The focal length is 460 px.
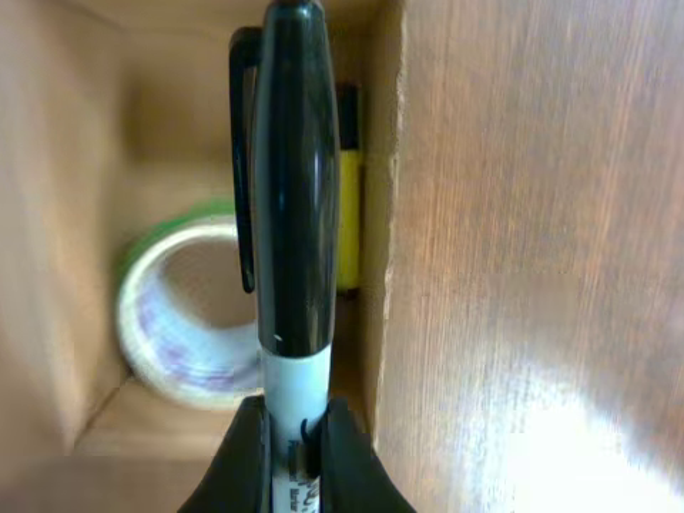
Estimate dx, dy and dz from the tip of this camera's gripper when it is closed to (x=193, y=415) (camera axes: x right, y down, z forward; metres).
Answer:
(-0.064, 0.044, 0.125)

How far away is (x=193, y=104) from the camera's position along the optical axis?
0.815ft

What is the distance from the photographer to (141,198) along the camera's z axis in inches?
10.17

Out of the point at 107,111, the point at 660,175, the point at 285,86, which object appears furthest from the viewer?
the point at 660,175

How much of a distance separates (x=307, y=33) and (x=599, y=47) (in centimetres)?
25.3

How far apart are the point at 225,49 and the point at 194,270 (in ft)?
0.412

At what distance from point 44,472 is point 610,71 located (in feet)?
1.446

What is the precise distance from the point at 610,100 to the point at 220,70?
21.4 cm

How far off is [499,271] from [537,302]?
3.4cm

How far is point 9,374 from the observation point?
0.943ft

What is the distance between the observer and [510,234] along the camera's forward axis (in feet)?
0.929

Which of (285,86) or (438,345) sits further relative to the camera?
(438,345)

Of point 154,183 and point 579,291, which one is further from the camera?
point 579,291

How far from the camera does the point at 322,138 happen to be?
68mm

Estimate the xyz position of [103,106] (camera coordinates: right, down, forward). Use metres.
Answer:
(-0.122, -0.077, 0.226)

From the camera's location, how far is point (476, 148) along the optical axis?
0.876 ft

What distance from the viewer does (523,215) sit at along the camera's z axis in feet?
0.920

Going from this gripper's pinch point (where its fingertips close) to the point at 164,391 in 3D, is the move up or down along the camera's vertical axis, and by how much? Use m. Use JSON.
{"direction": "down", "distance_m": 0.034}

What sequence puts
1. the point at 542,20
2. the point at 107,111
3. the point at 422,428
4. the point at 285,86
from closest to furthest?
the point at 285,86 < the point at 107,111 < the point at 542,20 < the point at 422,428

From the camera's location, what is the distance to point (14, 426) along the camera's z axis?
0.298 m

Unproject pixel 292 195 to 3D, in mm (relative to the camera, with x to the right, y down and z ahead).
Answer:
(-7, -9, 69)

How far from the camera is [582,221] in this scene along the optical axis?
11.19 inches

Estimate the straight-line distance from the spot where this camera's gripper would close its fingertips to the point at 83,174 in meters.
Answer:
0.173

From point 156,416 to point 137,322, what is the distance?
1.83 inches

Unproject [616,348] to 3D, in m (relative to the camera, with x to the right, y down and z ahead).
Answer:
(0.175, 0.059, 0.310)

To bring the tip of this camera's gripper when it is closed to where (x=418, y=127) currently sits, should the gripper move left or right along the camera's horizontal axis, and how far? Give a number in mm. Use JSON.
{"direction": "right", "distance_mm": 51}
